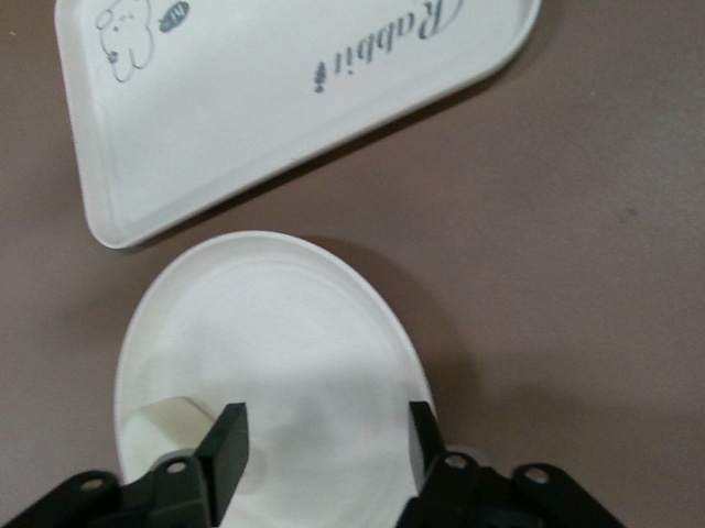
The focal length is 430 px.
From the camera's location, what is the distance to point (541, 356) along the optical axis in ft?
0.60

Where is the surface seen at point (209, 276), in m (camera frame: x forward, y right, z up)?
(0.245, -0.084, -0.006)

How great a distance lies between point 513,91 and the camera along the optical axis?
192mm

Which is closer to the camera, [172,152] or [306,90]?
[306,90]

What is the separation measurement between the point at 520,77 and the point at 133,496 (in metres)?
0.21

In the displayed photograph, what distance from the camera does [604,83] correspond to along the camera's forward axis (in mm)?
176

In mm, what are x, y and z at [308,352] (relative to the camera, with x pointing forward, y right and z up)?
(223, -24, -45)

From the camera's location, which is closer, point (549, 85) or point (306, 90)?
point (549, 85)

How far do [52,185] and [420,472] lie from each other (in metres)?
0.37

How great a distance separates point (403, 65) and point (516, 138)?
0.219ft

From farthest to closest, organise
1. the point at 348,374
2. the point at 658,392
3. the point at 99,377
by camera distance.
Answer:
the point at 99,377
the point at 348,374
the point at 658,392

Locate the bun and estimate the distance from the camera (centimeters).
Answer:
[166,421], 23.6 centimeters

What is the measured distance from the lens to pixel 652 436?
0.539 ft

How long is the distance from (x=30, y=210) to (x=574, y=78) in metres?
0.41

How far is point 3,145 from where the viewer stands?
0.38 metres

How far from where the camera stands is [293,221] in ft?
0.79

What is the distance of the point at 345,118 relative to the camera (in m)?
0.22

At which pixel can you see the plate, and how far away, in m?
(275,352), 0.231 m

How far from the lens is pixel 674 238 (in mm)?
164
